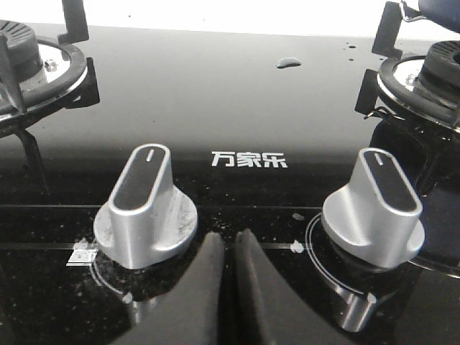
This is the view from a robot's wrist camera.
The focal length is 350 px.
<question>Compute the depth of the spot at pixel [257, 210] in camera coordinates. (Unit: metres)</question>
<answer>0.190</answer>
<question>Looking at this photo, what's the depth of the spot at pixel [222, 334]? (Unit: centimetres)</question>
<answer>8.3</answer>
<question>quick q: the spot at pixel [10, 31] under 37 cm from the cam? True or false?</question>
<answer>True.</answer>
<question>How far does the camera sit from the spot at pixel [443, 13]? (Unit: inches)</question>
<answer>11.2</answer>
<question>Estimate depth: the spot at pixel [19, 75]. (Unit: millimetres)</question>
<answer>279</answer>
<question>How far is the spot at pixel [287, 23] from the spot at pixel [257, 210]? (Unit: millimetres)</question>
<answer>398</answer>
